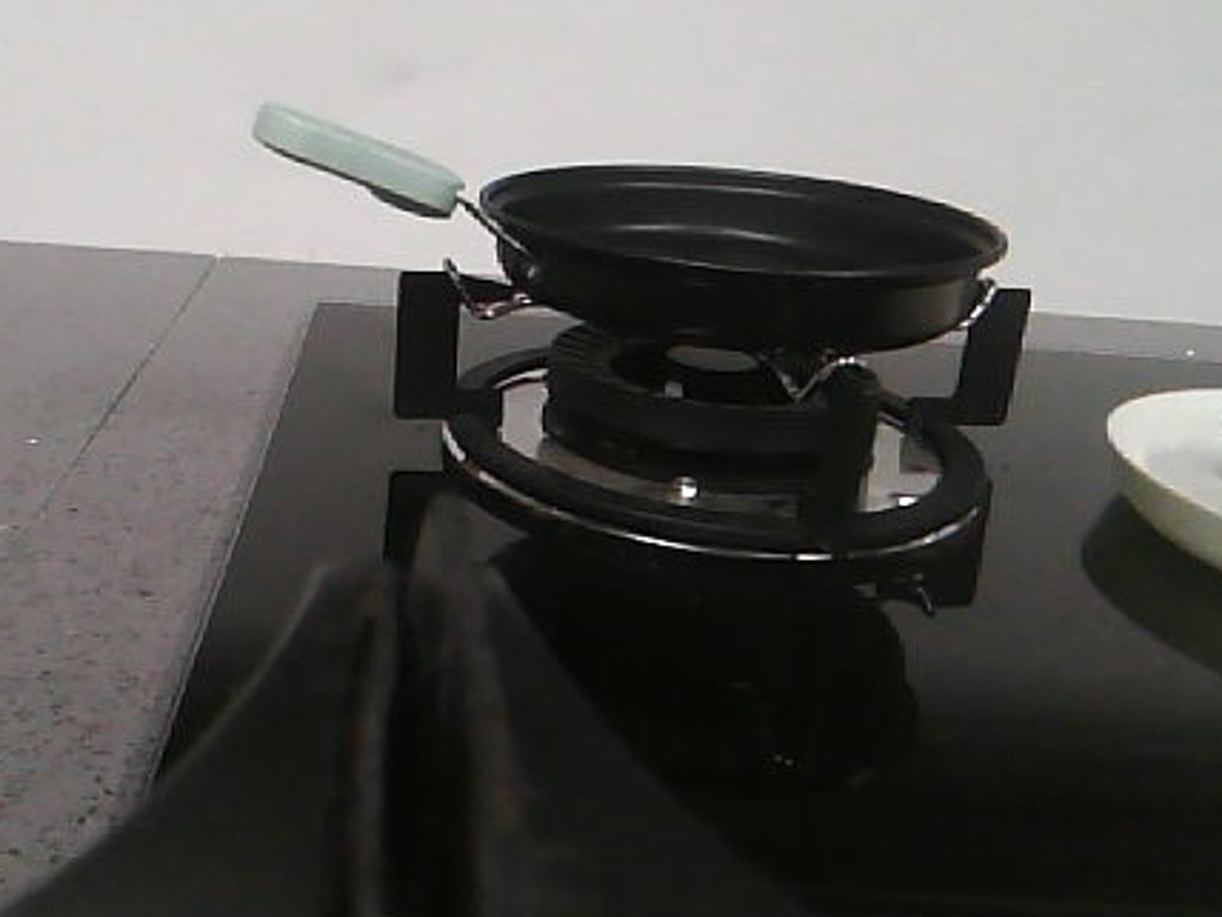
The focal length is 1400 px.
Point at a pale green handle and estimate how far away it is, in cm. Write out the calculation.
Location: (409, 181)
Edge pixels: (254, 121), (457, 200)
Apparent size = sqrt((457 - 254)**2 + (200 - 121)**2) = 218 px
Real size ~ 6.5 cm
Distance = focal length * real size / apparent size = 1400 * 6.5 / 218 = 41.7 cm
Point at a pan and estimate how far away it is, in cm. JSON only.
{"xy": [766, 238], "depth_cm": 51.3}
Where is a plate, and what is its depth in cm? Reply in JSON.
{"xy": [1166, 449], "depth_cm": 46.5}
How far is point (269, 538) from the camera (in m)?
0.400
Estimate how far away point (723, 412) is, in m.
0.421
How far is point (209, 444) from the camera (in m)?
0.474
